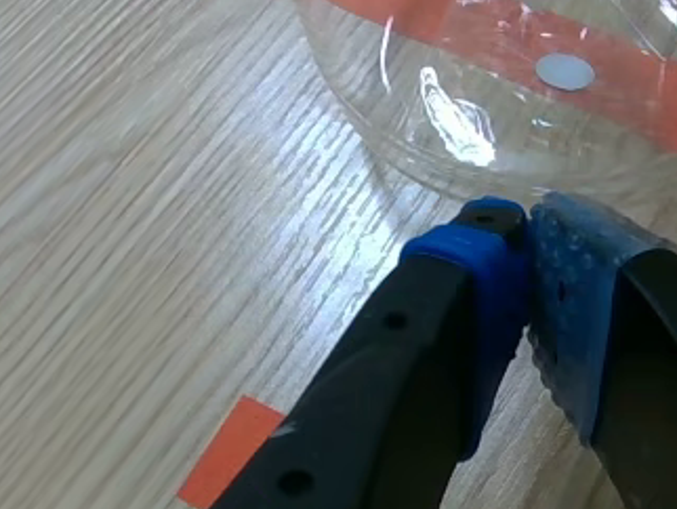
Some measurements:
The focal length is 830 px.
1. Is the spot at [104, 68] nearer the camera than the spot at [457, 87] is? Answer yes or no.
No
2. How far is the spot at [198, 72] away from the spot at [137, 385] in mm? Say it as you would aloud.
Seventy-three millimetres
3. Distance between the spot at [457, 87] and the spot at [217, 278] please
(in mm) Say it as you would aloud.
Sixty-two millimetres
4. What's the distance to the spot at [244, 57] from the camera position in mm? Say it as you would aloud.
One hundred ninety-one millimetres
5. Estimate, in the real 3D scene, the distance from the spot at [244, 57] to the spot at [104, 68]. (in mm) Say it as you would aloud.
Thirty-five millimetres
